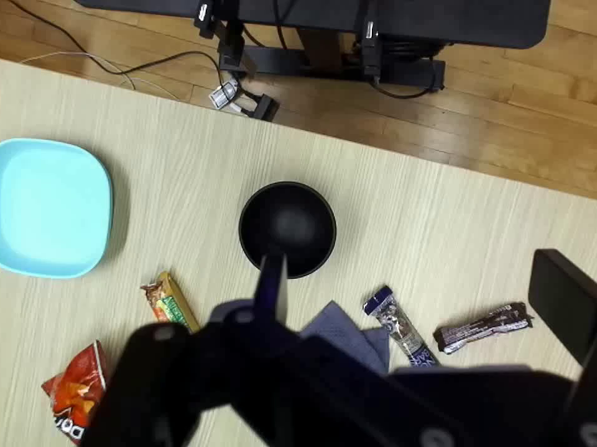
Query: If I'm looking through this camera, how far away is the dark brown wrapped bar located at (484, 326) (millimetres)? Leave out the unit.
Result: 585
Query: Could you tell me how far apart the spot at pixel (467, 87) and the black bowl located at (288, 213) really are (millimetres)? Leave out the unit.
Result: 878
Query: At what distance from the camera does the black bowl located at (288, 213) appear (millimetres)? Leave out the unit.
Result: 607
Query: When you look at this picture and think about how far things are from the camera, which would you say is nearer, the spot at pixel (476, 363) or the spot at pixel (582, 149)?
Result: spot at pixel (476, 363)
